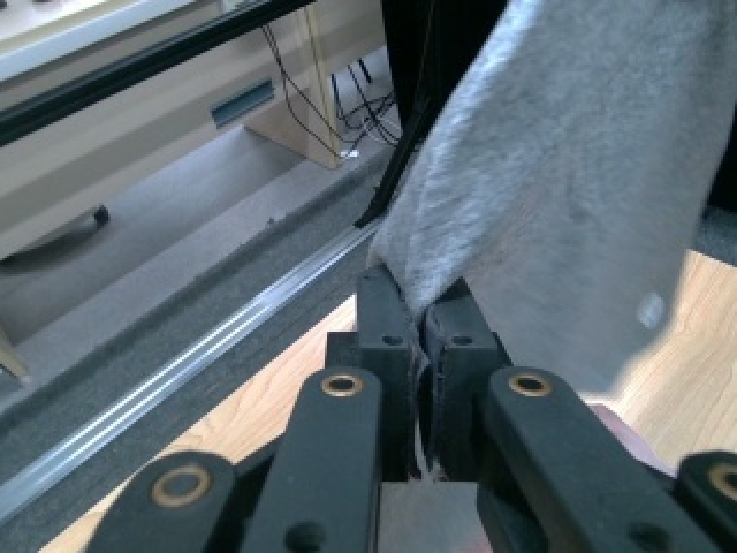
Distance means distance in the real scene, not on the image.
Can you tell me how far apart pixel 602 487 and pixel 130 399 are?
131.1 centimetres

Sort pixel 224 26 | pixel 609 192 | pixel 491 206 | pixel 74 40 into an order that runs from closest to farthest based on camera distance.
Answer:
pixel 491 206
pixel 609 192
pixel 224 26
pixel 74 40

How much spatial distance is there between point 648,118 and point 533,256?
0.173 ft

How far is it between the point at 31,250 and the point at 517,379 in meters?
1.941

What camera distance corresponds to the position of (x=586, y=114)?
0.127m

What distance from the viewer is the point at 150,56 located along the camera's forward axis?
849mm

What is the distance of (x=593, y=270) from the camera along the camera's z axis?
0.176m

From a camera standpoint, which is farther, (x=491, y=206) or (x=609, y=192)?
(x=609, y=192)

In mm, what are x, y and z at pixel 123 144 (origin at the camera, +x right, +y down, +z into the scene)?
(-604, -325, 1208)

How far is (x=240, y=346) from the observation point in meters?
1.279

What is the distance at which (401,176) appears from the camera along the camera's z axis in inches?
57.99

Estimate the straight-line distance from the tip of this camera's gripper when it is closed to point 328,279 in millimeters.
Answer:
1293

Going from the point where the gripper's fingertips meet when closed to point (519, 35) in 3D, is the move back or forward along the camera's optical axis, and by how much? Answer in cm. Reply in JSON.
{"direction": "back", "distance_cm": 1.9}

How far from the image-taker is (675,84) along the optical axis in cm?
14.7

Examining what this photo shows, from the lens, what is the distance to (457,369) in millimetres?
82

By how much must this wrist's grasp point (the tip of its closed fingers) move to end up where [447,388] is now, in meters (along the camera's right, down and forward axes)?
(0.006, 0.011, -0.031)

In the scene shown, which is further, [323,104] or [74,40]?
[323,104]

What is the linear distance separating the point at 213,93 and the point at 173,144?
0.561 feet

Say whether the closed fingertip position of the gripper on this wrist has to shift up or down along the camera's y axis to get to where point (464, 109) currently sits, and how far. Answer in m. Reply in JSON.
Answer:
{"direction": "up", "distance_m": 0.040}

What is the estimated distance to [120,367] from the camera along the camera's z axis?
1.265 meters

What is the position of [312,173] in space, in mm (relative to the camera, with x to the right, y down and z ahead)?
(-198, -356, 1739)

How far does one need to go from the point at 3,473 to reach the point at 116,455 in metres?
0.259

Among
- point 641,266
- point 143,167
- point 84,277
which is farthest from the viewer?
point 84,277

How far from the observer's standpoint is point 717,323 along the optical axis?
485 mm

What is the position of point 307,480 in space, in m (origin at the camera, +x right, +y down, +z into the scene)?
(-0.007, 0.022, 0.054)

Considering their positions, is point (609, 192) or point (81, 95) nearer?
point (609, 192)

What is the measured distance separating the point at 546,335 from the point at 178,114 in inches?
51.44
